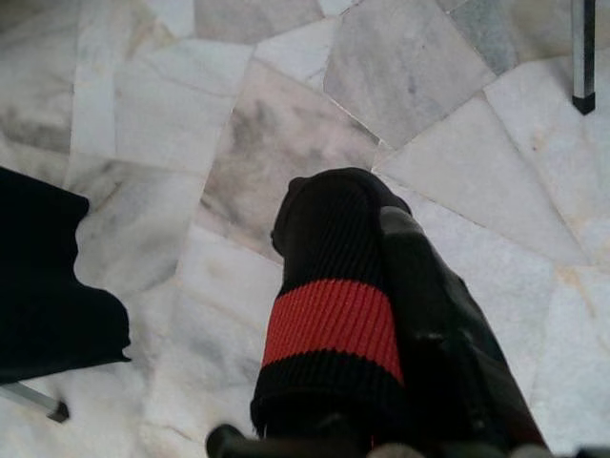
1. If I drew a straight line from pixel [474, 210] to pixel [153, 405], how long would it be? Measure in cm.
70.0
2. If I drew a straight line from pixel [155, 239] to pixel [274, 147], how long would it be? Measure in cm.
31.9
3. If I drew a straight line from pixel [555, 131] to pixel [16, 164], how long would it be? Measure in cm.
119.2
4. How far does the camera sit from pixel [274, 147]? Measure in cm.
80.1
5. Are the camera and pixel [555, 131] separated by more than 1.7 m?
No.
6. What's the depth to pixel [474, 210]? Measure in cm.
68.3
